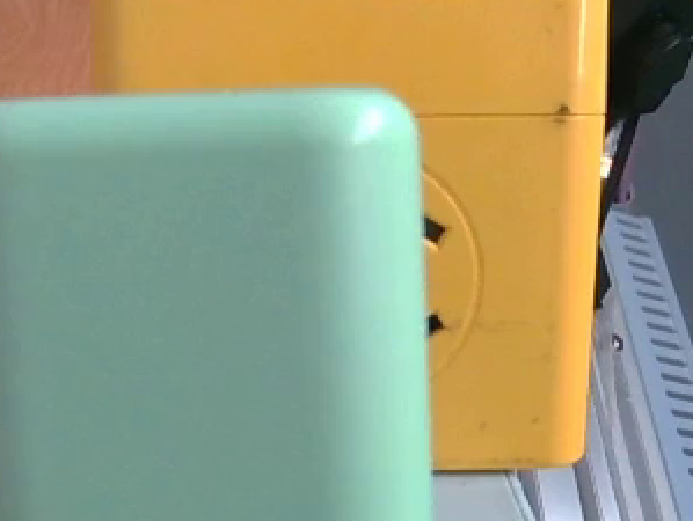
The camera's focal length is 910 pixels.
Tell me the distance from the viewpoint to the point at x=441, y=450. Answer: It's roughly 10 cm from the lens.
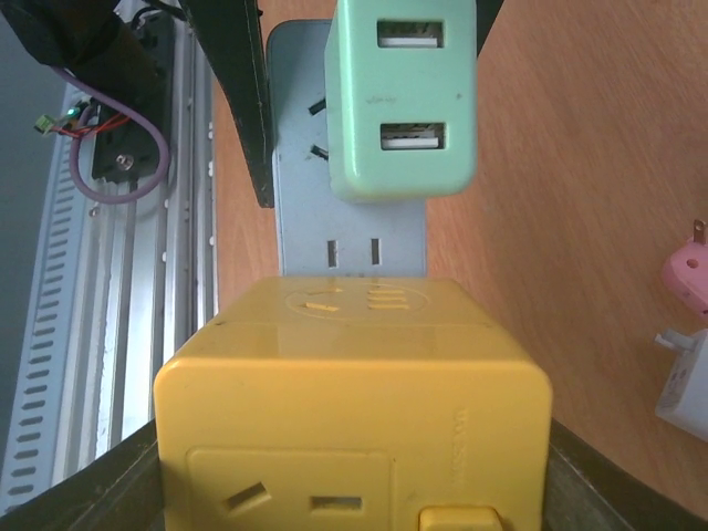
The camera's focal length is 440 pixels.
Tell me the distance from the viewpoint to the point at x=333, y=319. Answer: It's roughly 8 cm from the lens.
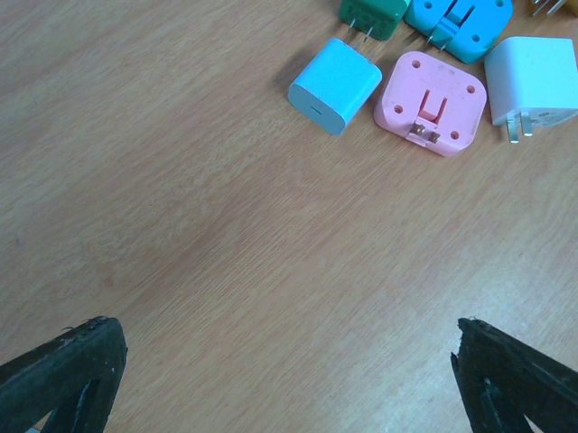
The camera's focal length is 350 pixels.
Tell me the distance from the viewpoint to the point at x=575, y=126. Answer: It's roughly 25 cm from the lens.
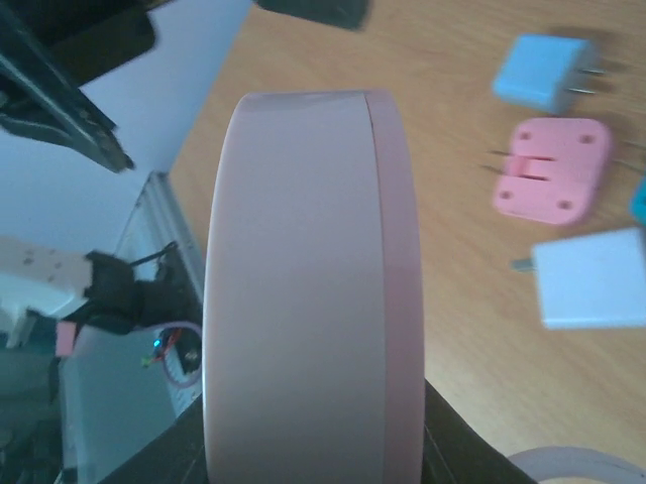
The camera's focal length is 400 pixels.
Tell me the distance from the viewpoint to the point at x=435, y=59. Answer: It's roughly 34 cm from the lens.
